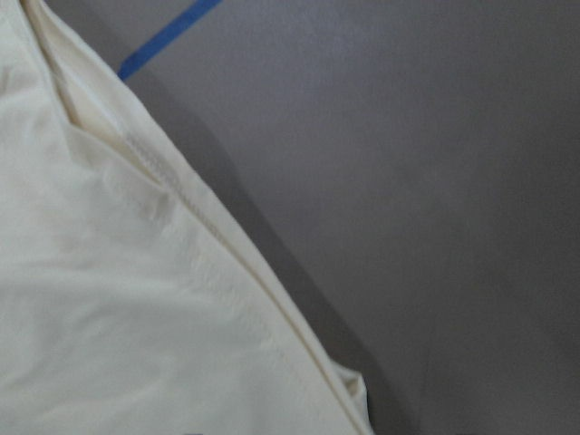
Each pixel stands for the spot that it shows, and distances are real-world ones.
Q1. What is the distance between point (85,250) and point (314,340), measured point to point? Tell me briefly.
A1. Roughly 131 millimeters in a straight line.

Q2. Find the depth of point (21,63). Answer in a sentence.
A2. It's 244 millimeters away.

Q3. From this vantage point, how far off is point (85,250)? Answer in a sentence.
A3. That's 225 millimeters.

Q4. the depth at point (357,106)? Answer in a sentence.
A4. It's 206 millimeters away.

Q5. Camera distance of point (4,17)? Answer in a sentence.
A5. It's about 252 millimeters away.

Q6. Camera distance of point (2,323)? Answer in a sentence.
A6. It's about 223 millimeters away.

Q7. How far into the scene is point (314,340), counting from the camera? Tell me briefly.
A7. 193 millimeters, roughly.

